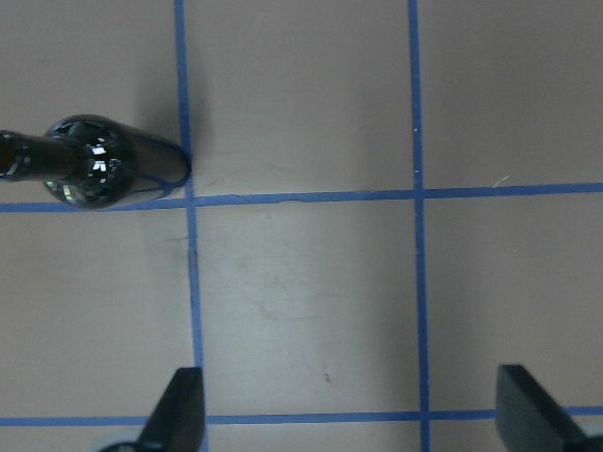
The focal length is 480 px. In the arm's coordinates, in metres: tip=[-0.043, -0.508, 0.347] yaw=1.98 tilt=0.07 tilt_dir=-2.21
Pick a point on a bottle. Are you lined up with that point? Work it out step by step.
Bottle: pixel (94, 163)
Spot straight below the gripper: (332, 242)
Error right in the picture ≈ -0.167 m
Error up in the picture ≈ 0.079 m
Picture right, in the arm's axes = (cos(yaw), sin(yaw)) = (cos(1.98), sin(1.98)) = (-0.398, 0.917)
Picture up, in the arm's axes = (-sin(yaw), cos(yaw)) = (-0.917, -0.398)
Move = error right · picture right + error up · picture up = -0.167 · (-0.398, 0.917) + 0.079 · (-0.917, -0.398) = (-0.006, -0.185) m
Goal = tip + move = (-0.043, -0.508) + (-0.006, -0.185) = (-0.049, -0.693) m
Length of the move = √((-0.006)² + (-0.185)²) = 0.185 m
Lined up (within 0.02 m)? 0.185 ≥ 0.02, so no
